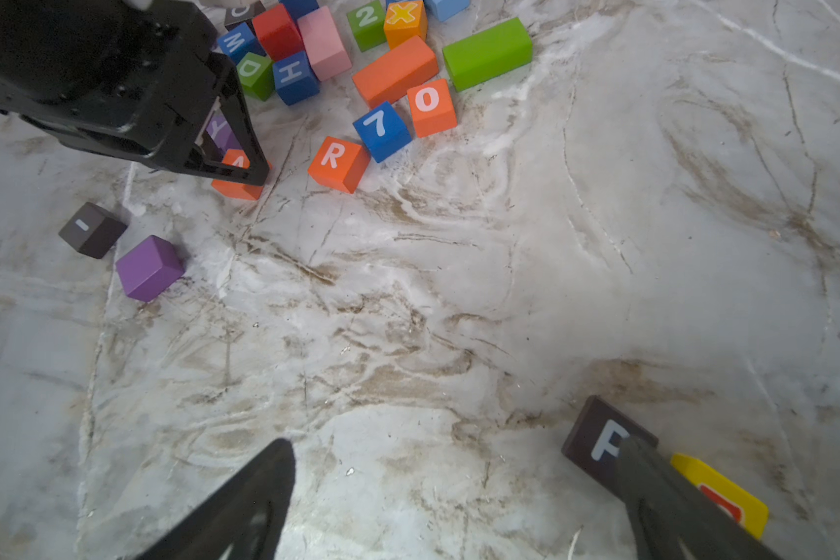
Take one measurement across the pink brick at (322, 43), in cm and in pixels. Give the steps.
Real span ≈ 2.9 cm
Edges: (305, 50), (339, 37)
Apparent span = sqrt((339 - 305)^2 + (50 - 37)^2) = 36 px
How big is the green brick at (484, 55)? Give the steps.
Real span ≈ 6.1 cm
Edges: (448, 70), (529, 37)
Apparent span = sqrt((529 - 448)^2 + (70 - 37)^2) = 87 px
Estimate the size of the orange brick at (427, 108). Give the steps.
Real span ≈ 2.9 cm
Edges: (411, 113), (452, 102)
Apparent span = sqrt((452 - 411)^2 + (113 - 102)^2) = 42 px
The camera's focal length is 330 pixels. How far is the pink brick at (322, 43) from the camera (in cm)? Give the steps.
Depth = focal length * real span / apparent span = 330 * 2.9 / 36 = 26.6 cm
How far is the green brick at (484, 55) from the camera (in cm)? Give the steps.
Depth = focal length * real span / apparent span = 330 * 6.1 / 87 = 23.1 cm
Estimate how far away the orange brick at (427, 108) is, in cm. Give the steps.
Depth = focal length * real span / apparent span = 330 * 2.9 / 42 = 22.8 cm
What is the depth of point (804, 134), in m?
0.194
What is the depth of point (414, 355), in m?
0.187
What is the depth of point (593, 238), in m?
0.193
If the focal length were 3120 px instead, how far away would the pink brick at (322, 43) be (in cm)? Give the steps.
Depth = focal length * real span / apparent span = 3120 * 2.9 / 36 = 251.3 cm
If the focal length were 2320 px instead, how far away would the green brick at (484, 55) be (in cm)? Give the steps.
Depth = focal length * real span / apparent span = 2320 * 6.1 / 87 = 162.7 cm
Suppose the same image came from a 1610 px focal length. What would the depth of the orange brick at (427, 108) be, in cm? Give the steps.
Depth = focal length * real span / apparent span = 1610 * 2.9 / 42 = 111.2 cm
